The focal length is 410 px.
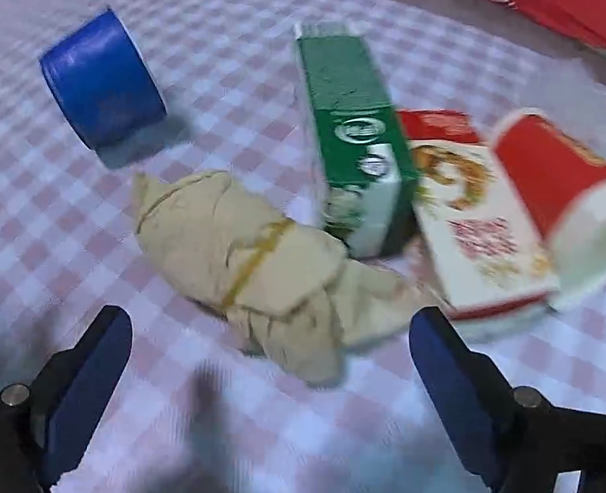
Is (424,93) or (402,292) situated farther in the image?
(424,93)

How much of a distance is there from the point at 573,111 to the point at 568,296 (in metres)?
0.10

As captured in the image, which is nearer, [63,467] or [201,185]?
[63,467]

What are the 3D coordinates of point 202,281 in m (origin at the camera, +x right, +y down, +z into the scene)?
(-0.037, 0.013, 0.147)

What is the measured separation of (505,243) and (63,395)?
0.506ft

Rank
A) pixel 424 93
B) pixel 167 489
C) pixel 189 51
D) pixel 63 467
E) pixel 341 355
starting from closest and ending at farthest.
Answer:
pixel 63 467 < pixel 167 489 < pixel 341 355 < pixel 424 93 < pixel 189 51

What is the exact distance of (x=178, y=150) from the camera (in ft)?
0.74

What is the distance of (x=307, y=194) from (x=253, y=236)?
69 mm

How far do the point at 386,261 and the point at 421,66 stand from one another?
6.99 inches

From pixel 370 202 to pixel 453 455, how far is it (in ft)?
0.34

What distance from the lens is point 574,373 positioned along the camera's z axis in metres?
0.15

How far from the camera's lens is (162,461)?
13.3 centimetres

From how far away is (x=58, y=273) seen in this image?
0.18 meters

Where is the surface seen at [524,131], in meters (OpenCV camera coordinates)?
(0.104, -0.050, 0.163)

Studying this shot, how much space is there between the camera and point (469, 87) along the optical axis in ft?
0.86

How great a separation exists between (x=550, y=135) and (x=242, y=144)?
0.17 meters

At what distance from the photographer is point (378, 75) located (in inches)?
7.03

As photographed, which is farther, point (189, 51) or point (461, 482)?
point (189, 51)

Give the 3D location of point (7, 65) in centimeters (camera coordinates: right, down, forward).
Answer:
(-28.6, -16.9, 28.8)

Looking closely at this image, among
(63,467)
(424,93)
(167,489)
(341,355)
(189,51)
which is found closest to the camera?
(63,467)

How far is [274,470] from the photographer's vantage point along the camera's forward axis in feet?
0.44

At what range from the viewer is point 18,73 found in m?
0.28

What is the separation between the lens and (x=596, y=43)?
0.28 meters
